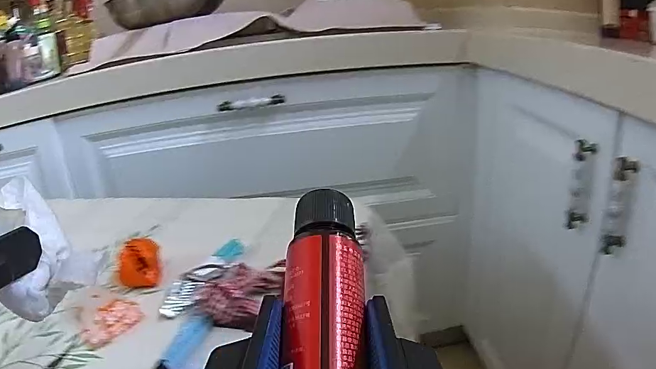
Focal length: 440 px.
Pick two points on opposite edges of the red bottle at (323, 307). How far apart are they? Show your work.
True size ≈ 2.1 cm
Edge pixels: (284, 307), (364, 307)
Size in pixels = 364 - 284 = 80 px
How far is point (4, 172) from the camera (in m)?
0.724
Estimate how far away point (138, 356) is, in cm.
28.7
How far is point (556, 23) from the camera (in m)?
0.792
